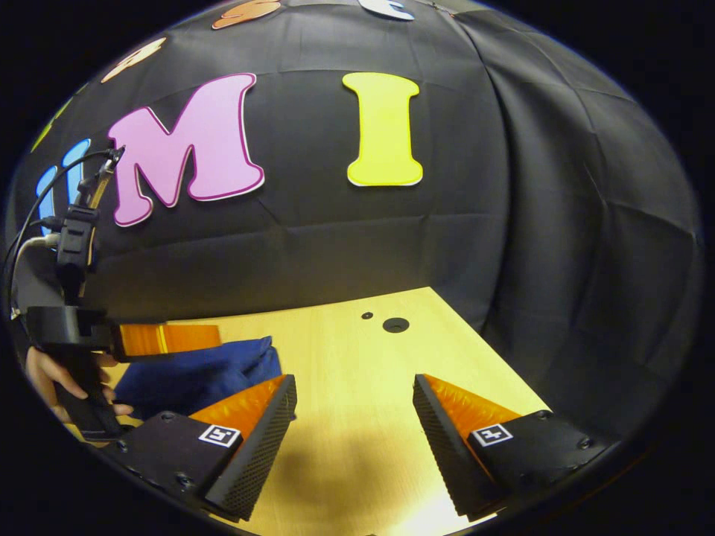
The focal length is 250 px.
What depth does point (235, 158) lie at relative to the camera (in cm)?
34.8

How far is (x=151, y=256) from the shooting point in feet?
1.276

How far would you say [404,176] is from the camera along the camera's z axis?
0.429 meters

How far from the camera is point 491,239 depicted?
54.2 cm

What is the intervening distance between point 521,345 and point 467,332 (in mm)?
310

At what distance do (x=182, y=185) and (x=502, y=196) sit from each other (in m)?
0.709

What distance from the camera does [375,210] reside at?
0.455m

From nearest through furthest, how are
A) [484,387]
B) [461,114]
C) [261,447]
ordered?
[261,447] < [484,387] < [461,114]

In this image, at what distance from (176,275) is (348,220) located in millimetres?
418

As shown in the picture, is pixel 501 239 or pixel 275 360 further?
pixel 501 239

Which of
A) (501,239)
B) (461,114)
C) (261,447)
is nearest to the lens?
(261,447)

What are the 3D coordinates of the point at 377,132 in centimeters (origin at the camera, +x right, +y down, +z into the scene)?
(3.9, -28.5, 37.8)

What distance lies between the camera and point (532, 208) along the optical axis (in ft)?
1.464

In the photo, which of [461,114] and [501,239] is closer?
[461,114]

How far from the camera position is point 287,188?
40.0 centimetres

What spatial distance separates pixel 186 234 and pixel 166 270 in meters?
0.126

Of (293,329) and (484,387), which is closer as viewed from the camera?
(484,387)

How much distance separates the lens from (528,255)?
489 millimetres

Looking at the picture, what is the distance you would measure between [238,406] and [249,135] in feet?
1.459

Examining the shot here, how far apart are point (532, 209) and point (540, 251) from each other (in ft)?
0.382

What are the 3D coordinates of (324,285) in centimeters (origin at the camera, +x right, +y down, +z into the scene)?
(-7.5, 4.5, 53.3)

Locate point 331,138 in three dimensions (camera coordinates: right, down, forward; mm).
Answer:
(-44, -263, 370)

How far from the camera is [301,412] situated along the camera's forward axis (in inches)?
10.96
